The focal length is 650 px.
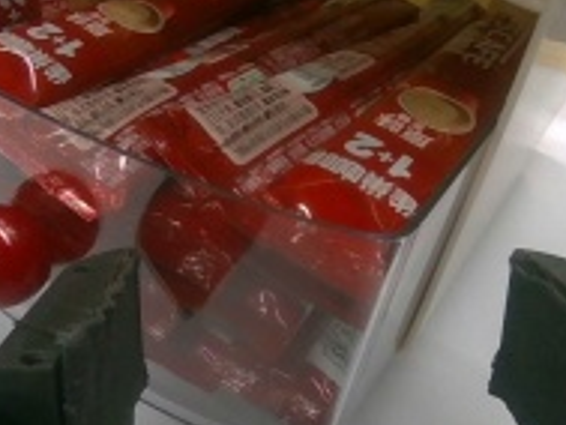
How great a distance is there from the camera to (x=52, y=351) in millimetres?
66

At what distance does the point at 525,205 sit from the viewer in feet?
0.775

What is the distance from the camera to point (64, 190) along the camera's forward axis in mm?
109

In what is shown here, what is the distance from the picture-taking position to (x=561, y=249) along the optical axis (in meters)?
0.220

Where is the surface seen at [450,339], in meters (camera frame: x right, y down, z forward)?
(0.047, 0.036, 0.181)

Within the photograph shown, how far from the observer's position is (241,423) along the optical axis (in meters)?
0.136

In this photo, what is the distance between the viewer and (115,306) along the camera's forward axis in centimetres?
7.8

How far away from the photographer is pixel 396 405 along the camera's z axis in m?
0.162

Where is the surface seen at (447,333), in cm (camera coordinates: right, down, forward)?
(4.6, 3.4, 18.3)

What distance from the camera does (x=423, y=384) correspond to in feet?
0.553

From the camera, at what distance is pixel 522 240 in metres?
0.221
